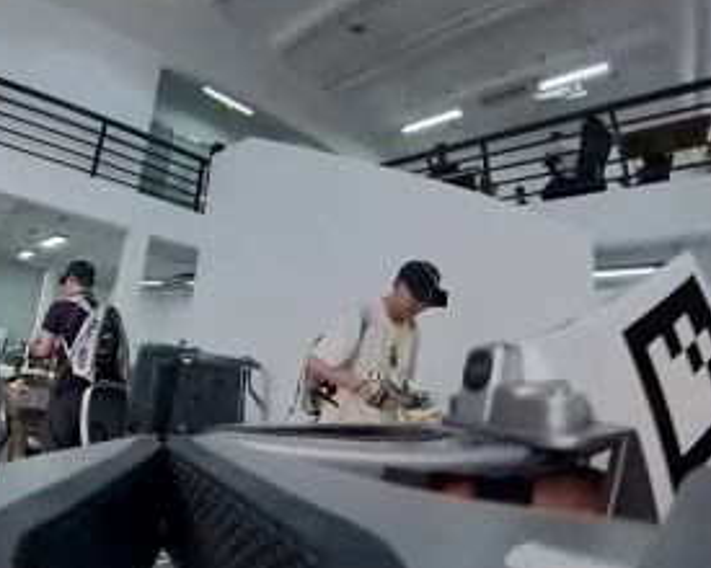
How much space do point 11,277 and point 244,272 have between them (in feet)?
14.431

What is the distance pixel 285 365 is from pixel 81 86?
3.757 meters

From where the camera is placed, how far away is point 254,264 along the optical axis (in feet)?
12.172

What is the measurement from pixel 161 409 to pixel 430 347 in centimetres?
223.8

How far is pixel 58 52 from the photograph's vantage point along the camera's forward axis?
2.998 metres

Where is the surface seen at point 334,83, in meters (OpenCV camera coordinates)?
(-0.152, -3.359, 6.395)

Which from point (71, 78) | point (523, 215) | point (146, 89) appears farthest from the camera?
point (146, 89)

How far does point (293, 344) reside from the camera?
3.304 metres

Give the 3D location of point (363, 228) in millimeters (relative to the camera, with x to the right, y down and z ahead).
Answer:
(70, -437, 3239)

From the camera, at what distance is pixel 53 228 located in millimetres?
3839

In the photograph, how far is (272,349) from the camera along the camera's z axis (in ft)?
11.147

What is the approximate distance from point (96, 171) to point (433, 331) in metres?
3.668

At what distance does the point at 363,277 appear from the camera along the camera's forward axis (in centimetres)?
315.6

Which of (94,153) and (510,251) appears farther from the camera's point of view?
(94,153)

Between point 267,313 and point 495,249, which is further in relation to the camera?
point 267,313

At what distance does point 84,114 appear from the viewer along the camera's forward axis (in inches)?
128.67

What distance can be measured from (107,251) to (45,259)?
61.71 inches

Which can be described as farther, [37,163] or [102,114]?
[102,114]

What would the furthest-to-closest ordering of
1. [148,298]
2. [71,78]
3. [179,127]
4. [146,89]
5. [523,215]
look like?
[148,298] → [179,127] → [146,89] → [71,78] → [523,215]

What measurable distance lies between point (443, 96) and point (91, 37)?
19.040ft

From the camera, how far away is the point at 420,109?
7291 mm

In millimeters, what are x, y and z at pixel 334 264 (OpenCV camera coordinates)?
(-162, -156, 3295)

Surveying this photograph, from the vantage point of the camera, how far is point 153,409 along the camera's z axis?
3.087 m
